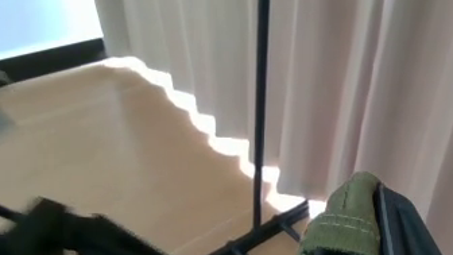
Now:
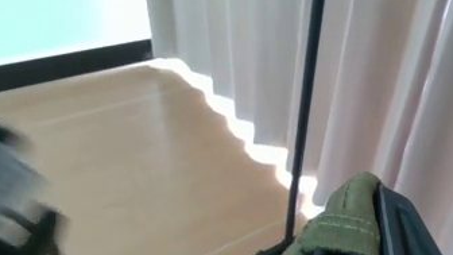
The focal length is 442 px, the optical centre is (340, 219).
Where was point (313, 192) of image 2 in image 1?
[277, 180]
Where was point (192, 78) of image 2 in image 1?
[150, 75]
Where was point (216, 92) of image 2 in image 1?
[176, 88]
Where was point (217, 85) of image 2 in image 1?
[177, 81]
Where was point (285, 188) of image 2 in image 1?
[249, 178]
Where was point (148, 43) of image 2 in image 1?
[101, 42]
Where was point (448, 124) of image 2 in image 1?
[401, 103]
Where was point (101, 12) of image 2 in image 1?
[49, 12]
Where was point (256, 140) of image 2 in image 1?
[219, 133]
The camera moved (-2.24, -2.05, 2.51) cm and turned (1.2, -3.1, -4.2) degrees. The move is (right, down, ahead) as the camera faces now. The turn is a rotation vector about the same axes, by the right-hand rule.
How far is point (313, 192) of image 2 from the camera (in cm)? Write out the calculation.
Match in image 1: (277, 180)
Lens distortion: small
Corrected for the turn = (277, 180) rotated by (-1.2, 3.1, 4.2) degrees = (304, 186)
Disparity in x = 304 - 313 = -9 px, too small to triangulate
Depth ≈ 132.2 cm
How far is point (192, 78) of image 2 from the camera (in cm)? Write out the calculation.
Match in image 1: (150, 75)
Lens distortion: small
Corrected for the turn = (150, 75) rotated by (-1.2, 3.1, 4.2) degrees = (189, 76)
Disparity in x = 189 - 192 = -3 px, too small to triangulate
Depth ≈ 170.2 cm
